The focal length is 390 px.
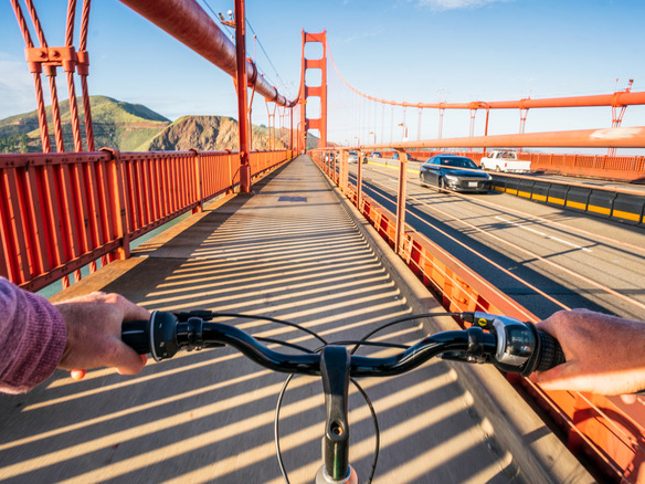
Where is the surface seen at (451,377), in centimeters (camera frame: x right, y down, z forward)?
(76, 80, 228)

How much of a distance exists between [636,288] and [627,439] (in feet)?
15.1

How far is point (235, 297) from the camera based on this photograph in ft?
11.1

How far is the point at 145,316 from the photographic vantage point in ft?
3.31

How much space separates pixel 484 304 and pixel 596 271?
4.36 meters

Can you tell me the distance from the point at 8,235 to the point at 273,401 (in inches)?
91.3

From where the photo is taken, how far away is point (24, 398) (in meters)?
2.04

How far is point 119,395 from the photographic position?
2101 mm

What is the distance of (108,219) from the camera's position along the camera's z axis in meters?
4.23

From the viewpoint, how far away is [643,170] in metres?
20.9

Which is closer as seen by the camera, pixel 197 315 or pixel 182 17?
pixel 197 315

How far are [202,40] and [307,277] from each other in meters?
10.1

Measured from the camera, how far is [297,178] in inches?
690

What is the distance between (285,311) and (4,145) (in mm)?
68881

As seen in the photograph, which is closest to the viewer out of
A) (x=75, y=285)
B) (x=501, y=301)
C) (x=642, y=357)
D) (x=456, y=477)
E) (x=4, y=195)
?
(x=642, y=357)

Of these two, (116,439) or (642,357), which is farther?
(116,439)

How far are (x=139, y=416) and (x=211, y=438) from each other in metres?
0.42

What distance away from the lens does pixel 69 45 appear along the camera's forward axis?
520 cm

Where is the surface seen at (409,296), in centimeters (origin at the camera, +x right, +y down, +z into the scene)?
(74, 47, 332)

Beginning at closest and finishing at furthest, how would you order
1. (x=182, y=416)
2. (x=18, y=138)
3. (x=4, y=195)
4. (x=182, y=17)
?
(x=182, y=416) < (x=4, y=195) < (x=182, y=17) < (x=18, y=138)

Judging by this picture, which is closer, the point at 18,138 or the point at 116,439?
the point at 116,439

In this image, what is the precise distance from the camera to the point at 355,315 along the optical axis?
3.09 metres

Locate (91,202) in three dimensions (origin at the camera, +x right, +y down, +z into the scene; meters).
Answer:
(-2.34, -0.40, 3.92)
